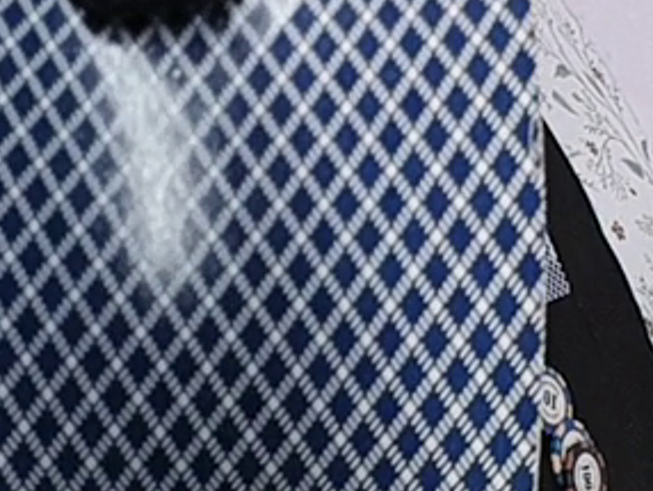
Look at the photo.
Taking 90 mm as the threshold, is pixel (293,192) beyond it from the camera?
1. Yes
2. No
2
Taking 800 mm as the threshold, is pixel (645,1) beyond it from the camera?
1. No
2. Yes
1
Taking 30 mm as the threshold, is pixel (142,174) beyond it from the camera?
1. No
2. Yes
2
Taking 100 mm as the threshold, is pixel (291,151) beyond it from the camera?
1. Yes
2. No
2
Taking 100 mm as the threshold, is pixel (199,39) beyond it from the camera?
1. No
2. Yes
1
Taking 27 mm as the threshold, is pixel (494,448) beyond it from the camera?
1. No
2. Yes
2
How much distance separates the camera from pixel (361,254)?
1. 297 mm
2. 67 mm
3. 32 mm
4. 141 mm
2
